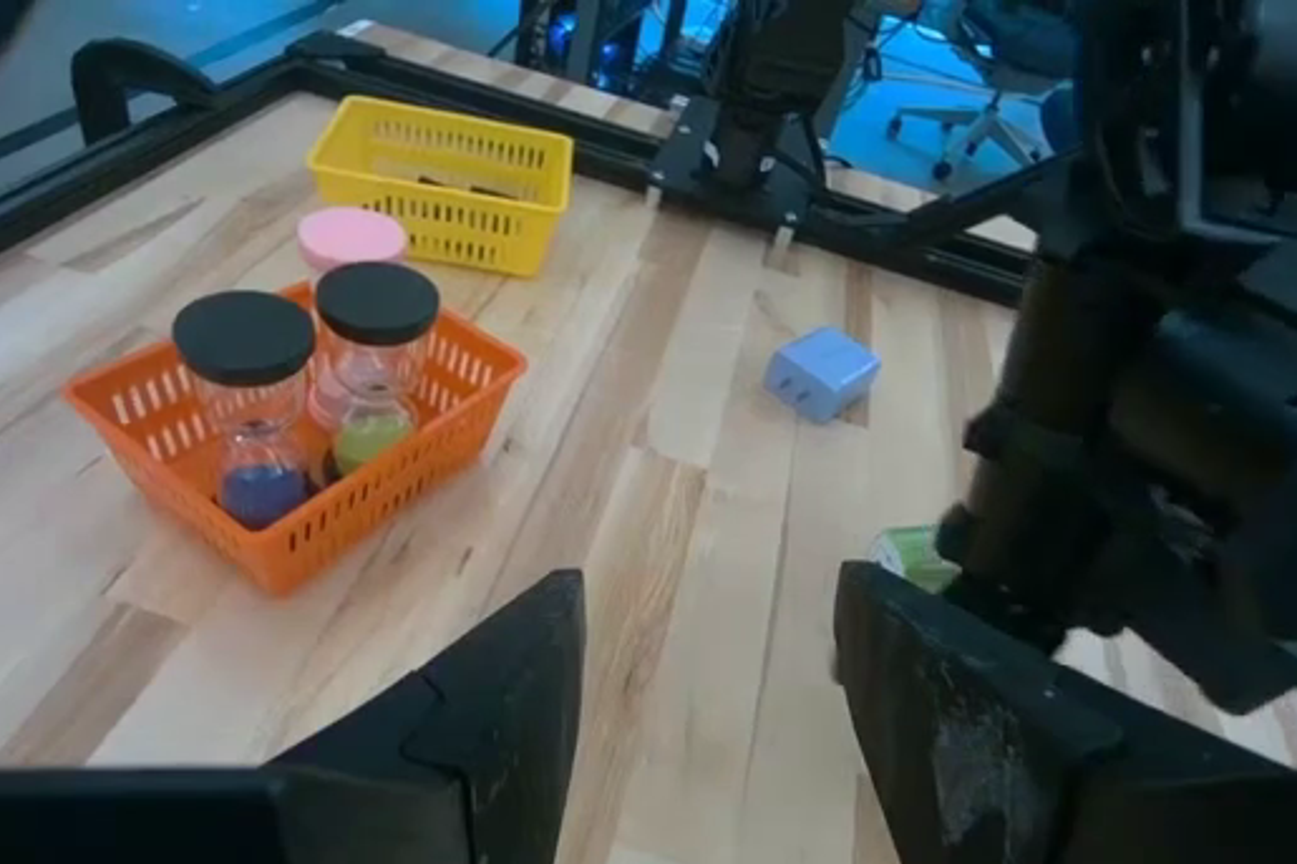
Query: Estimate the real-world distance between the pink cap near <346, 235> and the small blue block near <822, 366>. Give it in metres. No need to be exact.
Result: Approximately 0.27 metres.
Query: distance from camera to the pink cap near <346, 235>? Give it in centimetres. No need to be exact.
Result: I'd say 34 centimetres.
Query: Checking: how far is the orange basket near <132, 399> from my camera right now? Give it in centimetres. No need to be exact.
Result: Somewhere near 33 centimetres.
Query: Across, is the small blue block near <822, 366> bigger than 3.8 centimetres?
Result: yes
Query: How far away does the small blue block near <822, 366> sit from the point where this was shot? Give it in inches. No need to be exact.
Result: Approximately 19 inches.
